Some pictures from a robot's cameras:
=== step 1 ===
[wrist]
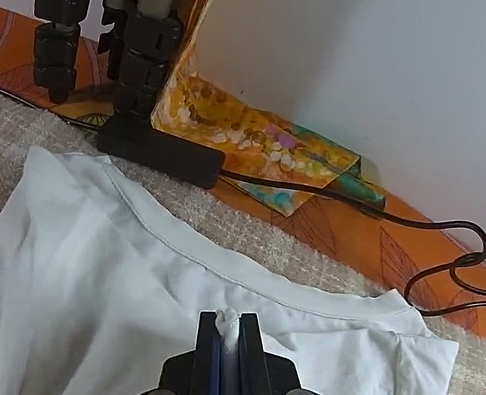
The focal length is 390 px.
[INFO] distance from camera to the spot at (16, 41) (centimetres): 23
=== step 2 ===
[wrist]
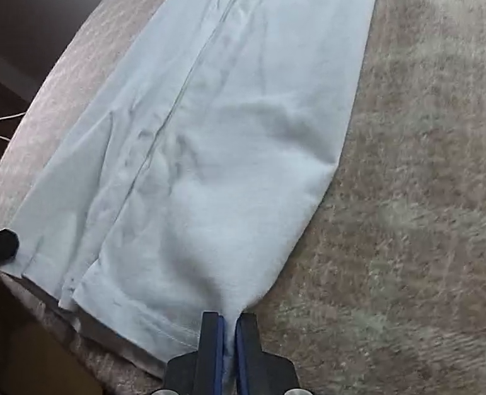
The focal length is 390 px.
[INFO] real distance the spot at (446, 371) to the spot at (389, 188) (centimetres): 7
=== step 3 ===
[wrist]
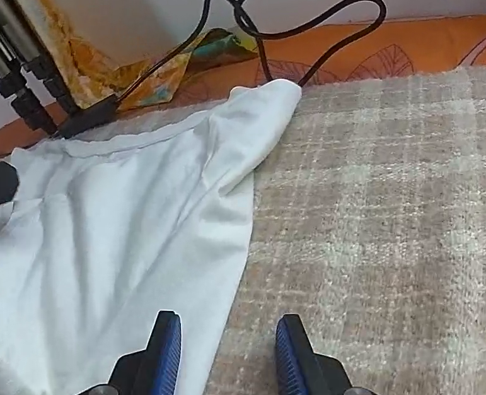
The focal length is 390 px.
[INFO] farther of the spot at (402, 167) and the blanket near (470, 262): spot at (402, 167)
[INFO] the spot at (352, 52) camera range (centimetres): 22
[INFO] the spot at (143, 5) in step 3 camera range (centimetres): 29
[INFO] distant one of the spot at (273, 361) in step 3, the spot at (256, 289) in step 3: spot at (256, 289) in step 3
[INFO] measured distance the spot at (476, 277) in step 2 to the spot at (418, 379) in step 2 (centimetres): 4
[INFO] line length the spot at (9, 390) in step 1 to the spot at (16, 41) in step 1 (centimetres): 23
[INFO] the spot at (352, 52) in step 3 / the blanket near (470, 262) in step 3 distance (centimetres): 16
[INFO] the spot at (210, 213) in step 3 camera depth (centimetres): 16
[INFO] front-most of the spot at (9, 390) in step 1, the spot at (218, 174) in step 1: spot at (9, 390) in step 1
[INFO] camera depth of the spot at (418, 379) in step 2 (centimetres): 10
